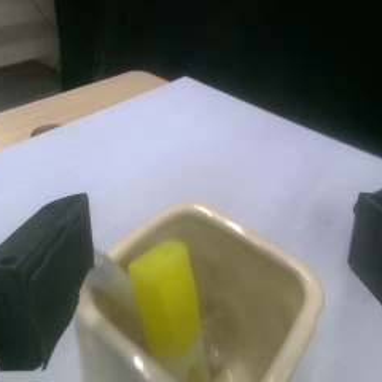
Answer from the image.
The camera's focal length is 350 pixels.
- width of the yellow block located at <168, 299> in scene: 0.9 inches
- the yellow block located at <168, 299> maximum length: 1.6 inches
